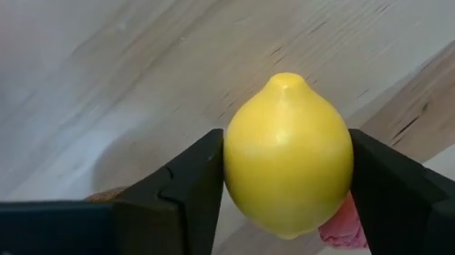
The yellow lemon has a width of 4 cm.
